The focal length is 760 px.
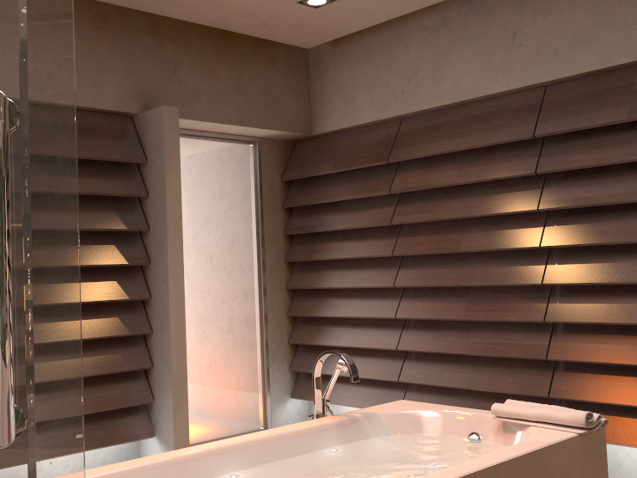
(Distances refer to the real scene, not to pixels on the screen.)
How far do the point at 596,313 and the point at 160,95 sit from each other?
2.64m

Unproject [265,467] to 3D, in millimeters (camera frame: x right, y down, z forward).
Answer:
(-180, 768, 2571)

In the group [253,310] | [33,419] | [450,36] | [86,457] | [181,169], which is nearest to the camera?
[33,419]

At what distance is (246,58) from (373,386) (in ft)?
7.34

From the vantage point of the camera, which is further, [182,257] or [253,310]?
[253,310]

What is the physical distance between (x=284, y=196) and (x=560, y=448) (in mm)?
3239

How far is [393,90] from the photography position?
15.5 ft

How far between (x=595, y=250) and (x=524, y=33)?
1205 mm

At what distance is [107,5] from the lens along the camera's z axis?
419cm

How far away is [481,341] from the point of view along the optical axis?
421 cm

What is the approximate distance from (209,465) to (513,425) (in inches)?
43.5

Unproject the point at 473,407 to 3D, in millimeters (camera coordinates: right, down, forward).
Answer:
(856, 931, 4265)

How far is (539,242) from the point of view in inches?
155

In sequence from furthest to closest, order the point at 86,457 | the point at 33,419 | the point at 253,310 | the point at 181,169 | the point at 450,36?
the point at 253,310
the point at 181,169
the point at 450,36
the point at 86,457
the point at 33,419

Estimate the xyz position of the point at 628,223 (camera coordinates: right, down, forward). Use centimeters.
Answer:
(146, -8, 364)

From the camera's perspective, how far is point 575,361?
12.4 ft

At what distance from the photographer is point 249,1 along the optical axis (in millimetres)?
3995

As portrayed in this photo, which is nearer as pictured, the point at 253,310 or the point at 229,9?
the point at 229,9

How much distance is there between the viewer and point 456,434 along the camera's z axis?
9.67ft

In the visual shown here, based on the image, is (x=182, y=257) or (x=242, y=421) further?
(x=242, y=421)

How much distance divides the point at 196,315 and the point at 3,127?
13.3 ft

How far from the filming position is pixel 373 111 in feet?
15.9

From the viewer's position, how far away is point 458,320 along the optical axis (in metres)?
4.29
